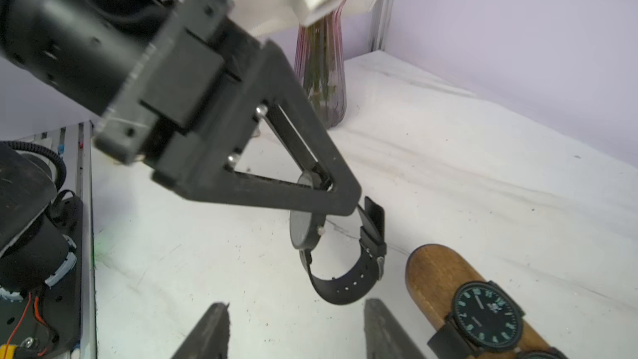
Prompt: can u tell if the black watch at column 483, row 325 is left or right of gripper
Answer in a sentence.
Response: Horizontally, the black watch at column 483, row 325 is offset from the gripper to the right.

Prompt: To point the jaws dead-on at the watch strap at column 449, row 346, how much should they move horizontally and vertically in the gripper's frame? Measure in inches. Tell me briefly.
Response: You'd move 4.2 in to the right and 4.2 in down.

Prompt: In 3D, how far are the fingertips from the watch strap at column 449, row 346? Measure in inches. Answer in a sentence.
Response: The distance separating the watch strap at column 449, row 346 from the fingertips is 6.4 in.

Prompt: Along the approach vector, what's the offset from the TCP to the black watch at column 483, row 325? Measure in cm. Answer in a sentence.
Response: Measured along the approach axis, the fingertips are short of the black watch at column 483, row 325 by 5.9 cm.

